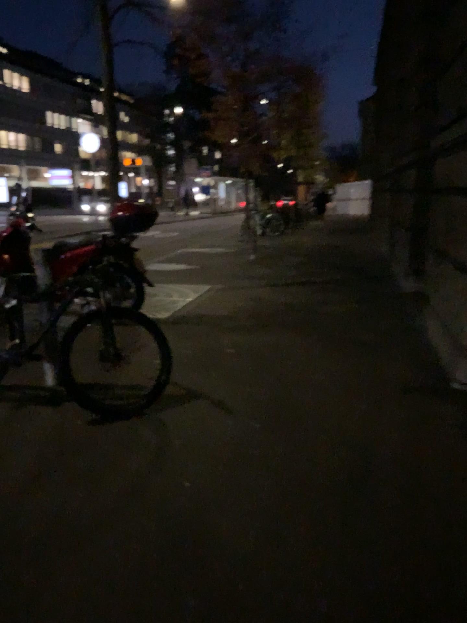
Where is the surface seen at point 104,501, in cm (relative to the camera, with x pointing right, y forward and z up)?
(-55, 222, -84)

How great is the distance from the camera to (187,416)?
3.06 meters

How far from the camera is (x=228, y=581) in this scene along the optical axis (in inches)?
70.1

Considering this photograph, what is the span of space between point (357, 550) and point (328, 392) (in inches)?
60.0

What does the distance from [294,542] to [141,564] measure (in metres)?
0.57

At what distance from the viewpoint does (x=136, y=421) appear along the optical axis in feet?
9.82

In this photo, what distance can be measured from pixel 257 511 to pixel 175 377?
1658mm

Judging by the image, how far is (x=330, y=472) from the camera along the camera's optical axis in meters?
2.45

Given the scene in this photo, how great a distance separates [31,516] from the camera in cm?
213

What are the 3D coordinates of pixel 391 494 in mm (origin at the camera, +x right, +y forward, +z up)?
(694, 2275, -826)

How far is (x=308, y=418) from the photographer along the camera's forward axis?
3.03 meters

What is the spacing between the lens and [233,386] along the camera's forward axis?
3506mm

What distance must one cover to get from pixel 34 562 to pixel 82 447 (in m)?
0.83

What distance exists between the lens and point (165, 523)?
6.83ft

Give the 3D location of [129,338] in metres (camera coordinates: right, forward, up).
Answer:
(-0.83, 4.18, -0.27)

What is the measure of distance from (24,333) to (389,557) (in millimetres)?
2542

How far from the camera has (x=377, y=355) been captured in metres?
4.13

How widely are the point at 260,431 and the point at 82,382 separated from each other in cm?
137
